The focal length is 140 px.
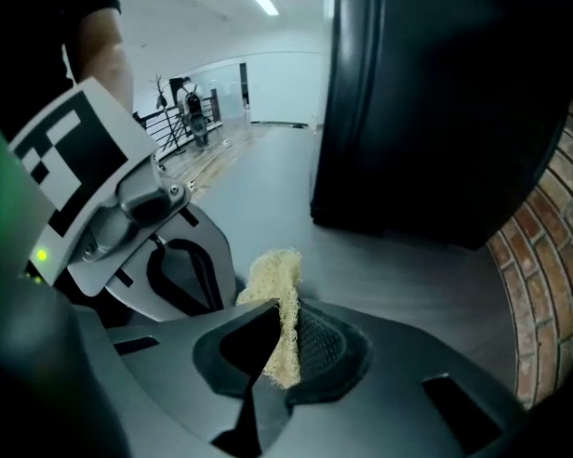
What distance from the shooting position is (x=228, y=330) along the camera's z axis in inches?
2.13

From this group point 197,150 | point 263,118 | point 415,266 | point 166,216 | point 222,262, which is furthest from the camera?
point 263,118

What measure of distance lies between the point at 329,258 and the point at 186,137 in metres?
3.663

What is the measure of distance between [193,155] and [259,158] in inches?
103.04

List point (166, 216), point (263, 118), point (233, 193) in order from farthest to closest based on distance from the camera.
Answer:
point (263, 118) > point (233, 193) > point (166, 216)

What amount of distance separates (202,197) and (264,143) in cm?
33.2

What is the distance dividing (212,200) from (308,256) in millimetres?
216

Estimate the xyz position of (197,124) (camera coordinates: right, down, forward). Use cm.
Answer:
(-173.2, -204.2, 207.4)

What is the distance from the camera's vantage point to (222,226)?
0.218 meters

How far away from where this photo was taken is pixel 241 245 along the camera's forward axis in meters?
0.196

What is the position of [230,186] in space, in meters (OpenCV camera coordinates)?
(-0.124, -0.094, 0.289)

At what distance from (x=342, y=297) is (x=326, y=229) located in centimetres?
10.4

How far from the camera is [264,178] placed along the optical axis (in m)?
0.309

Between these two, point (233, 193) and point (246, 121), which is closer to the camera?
point (233, 193)

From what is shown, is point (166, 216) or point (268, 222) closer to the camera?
point (166, 216)

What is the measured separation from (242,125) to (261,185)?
3.788 metres

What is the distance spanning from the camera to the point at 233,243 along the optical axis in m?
0.198

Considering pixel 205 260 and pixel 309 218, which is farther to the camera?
pixel 309 218

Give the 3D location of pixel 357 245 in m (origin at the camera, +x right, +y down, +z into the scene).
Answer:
(0.108, 0.026, 0.198)

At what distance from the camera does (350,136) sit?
4.73 inches

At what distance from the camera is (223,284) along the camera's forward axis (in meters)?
0.100

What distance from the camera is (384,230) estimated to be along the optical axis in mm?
216

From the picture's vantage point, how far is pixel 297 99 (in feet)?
8.943
